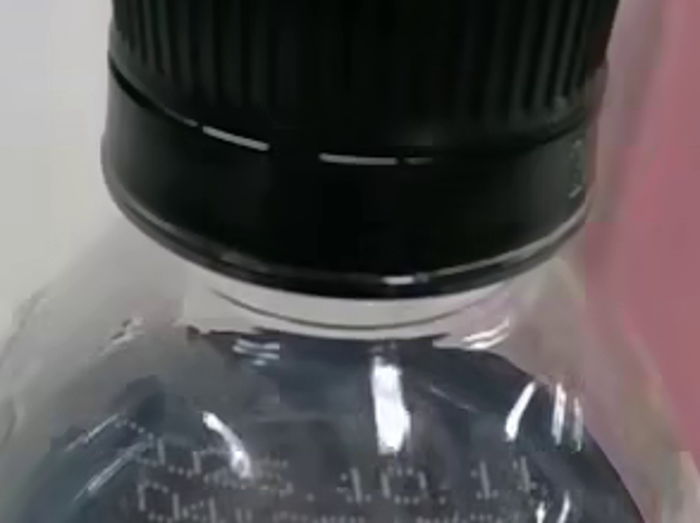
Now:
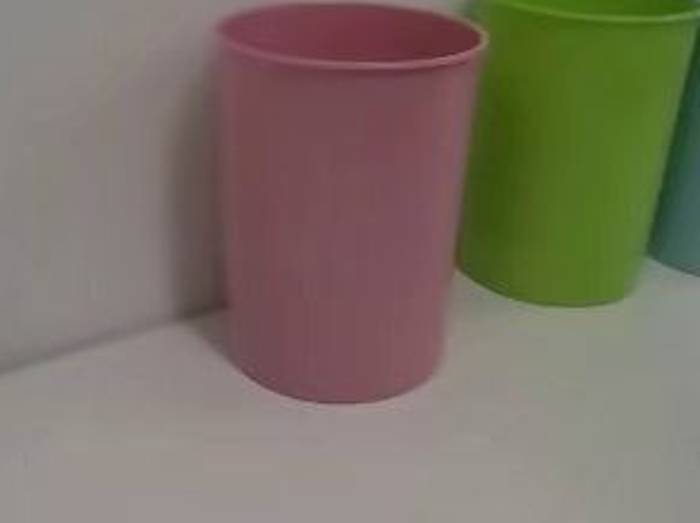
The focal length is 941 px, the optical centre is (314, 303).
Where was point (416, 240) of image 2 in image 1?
out of view
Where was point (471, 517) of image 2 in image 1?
out of view
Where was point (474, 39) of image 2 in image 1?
out of view
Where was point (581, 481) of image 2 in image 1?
out of view
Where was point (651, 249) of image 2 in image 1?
out of view
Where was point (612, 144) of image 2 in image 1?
out of view
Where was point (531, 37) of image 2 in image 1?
out of view
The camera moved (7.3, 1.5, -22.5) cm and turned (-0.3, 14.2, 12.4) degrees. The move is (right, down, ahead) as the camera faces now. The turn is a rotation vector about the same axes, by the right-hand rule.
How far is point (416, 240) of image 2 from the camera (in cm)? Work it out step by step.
Same point in image 1: out of view, so can't triangulate
Depth by eye ≈ 56.4 cm
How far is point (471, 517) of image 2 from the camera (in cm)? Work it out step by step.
Same point in image 1: out of view, so can't triangulate
Depth by eye ≈ 50.8 cm
